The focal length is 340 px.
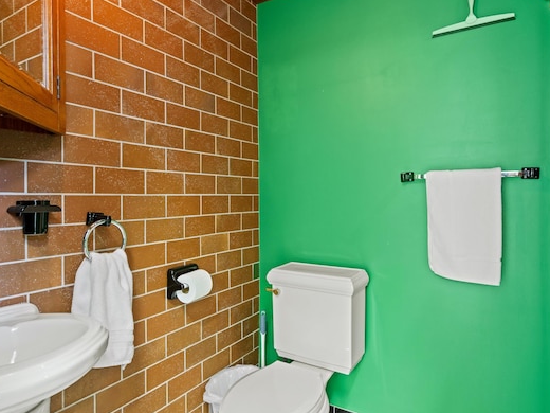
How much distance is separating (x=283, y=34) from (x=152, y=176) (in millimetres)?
1192

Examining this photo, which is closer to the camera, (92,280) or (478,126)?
(92,280)

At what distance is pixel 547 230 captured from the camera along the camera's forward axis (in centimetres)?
138

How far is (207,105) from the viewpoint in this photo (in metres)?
1.80

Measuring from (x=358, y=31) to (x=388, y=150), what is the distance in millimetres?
667

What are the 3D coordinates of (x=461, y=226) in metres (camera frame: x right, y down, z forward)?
(0.83, 0.09, 1.49)

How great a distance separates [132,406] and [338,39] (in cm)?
201

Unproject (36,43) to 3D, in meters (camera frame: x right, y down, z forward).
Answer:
(-0.72, -0.49, 1.06)

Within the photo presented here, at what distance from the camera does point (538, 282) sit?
1409 mm

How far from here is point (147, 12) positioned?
4.90 ft

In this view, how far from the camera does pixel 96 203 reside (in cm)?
133

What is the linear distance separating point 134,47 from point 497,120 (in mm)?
1595

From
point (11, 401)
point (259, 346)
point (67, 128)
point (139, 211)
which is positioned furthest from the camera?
point (259, 346)

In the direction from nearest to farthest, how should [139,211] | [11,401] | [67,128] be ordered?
[11,401]
[67,128]
[139,211]

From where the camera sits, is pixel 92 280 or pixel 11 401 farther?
pixel 92 280

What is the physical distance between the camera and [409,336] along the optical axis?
1701 mm

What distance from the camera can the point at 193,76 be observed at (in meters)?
1.72

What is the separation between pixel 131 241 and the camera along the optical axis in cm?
145

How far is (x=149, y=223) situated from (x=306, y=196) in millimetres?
879

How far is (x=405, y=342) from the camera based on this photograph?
5.62 feet

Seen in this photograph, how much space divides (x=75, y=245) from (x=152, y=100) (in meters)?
0.68

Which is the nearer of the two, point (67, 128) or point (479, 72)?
point (67, 128)

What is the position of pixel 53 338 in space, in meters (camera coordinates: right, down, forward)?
(-0.64, 0.38, 1.04)
